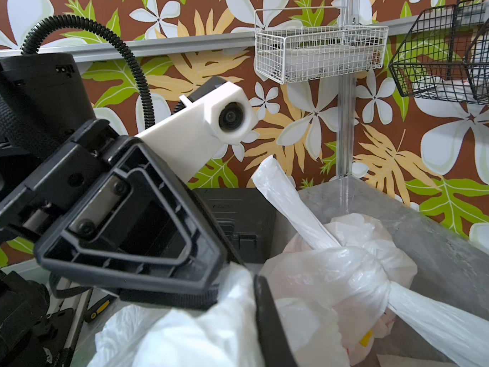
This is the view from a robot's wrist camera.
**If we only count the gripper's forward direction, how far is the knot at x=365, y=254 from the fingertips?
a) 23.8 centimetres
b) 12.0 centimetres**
b

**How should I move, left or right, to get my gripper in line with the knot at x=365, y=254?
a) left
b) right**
b

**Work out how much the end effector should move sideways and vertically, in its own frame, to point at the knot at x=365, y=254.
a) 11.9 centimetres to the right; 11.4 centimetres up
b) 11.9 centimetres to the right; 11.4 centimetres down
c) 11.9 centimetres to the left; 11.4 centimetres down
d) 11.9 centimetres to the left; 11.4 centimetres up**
b

